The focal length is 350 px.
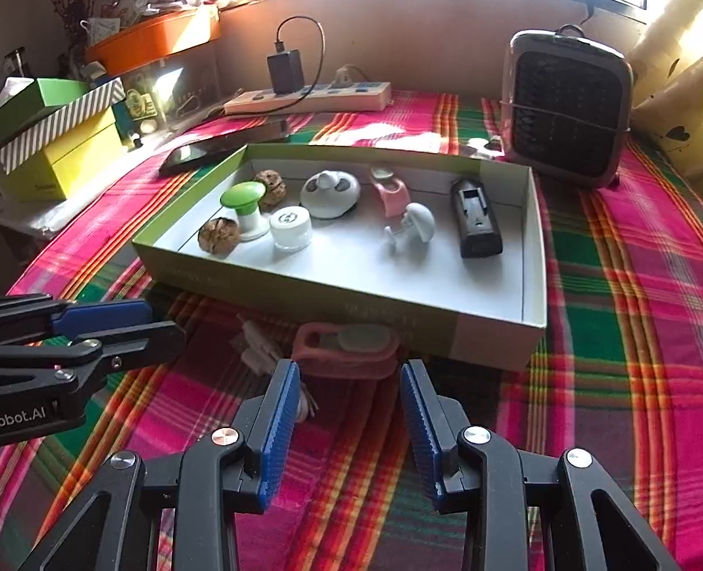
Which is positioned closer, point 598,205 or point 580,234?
point 580,234

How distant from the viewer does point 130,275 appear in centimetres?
23.3

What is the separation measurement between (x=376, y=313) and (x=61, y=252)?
0.35 m

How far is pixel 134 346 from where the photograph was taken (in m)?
0.12

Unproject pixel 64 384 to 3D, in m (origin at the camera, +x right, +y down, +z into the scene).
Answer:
(-0.088, 0.031, 0.077)

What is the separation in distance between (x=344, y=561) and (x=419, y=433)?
0.225 feet

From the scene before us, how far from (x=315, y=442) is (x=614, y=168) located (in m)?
0.31

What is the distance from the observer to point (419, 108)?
434mm

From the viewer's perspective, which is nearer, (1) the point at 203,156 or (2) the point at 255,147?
(2) the point at 255,147

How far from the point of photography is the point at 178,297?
0.688 ft

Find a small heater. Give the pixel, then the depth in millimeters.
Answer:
(565, 109), 220 millimeters

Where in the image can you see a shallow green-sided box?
(534, 253)

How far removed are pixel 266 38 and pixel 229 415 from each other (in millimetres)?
670

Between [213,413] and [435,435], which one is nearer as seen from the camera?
[435,435]

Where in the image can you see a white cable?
[259, 350]

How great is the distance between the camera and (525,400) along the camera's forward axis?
14.1 centimetres

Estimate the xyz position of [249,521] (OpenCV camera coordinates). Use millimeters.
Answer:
(-41, 96, 114)

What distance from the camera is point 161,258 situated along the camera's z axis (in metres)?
0.19

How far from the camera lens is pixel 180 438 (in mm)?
142

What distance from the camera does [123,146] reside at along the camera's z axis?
19.98 inches
